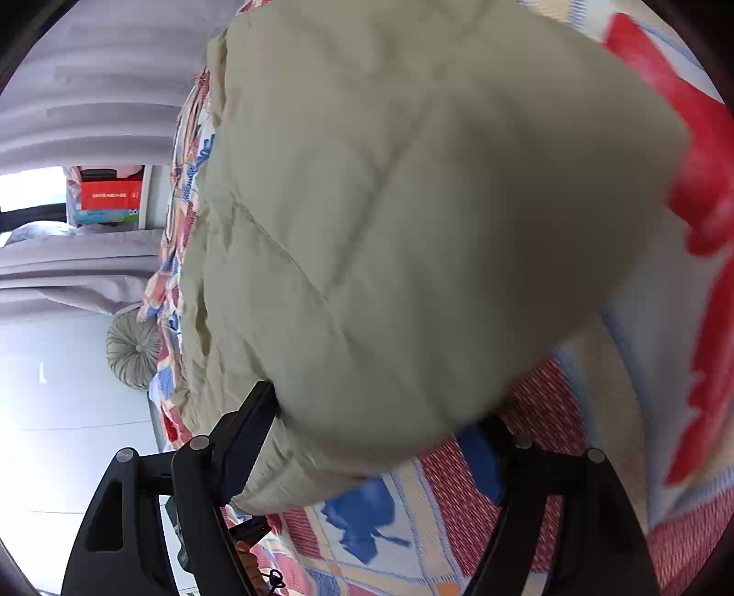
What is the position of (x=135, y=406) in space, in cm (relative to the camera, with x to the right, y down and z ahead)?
(-98.1, 40.8, 89.1)

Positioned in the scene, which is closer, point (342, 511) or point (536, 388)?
point (536, 388)

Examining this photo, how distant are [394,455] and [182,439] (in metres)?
0.886

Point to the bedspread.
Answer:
(596, 413)

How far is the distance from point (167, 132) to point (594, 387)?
1106mm

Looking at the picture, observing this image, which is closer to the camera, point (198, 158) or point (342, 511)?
point (342, 511)

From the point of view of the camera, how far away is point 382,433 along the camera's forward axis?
102 millimetres

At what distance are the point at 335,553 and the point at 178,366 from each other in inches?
29.59

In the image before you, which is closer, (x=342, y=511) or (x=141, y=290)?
(x=342, y=511)

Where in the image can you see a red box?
(110,195)

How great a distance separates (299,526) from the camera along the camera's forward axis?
0.275 metres

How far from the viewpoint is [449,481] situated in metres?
0.124

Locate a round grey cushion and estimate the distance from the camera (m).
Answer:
(132, 352), 0.926 m

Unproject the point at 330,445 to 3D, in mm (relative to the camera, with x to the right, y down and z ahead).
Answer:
(-14, 61, 119)

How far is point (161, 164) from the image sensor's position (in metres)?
0.711

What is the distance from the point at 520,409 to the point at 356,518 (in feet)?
0.554

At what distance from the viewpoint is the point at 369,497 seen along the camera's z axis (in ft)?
0.565

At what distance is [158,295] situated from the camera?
0.844m

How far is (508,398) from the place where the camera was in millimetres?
104

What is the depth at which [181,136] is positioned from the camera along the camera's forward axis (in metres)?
0.552
